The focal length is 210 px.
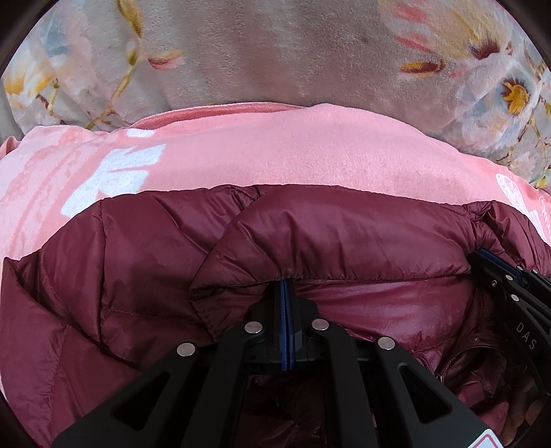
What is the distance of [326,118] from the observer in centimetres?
18.1

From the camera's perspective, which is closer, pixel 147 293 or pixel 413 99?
pixel 147 293

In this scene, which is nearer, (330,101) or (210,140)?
(210,140)

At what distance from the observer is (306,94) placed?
0.185 metres

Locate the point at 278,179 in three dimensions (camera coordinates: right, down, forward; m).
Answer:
(0.001, -0.034, 0.137)

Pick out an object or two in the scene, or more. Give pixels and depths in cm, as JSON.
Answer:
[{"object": "maroon quilted puffer jacket", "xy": [344, 234], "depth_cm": 9.3}, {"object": "pink fleece blanket", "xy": [276, 148], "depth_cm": 15.4}]

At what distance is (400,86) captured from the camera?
15.7cm

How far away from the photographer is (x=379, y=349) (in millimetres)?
60

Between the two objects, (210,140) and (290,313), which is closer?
(290,313)

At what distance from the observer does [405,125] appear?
0.196 m

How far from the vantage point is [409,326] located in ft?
0.262

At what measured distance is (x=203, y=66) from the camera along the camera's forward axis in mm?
150

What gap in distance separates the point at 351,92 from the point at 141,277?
0.771 feet

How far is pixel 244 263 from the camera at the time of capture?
0.089 meters

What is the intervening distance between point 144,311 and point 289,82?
21.7 cm

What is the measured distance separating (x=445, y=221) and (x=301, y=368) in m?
0.120

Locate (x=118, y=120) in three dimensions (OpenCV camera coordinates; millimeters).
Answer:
(-210, -146, 195)

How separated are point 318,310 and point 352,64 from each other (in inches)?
8.05
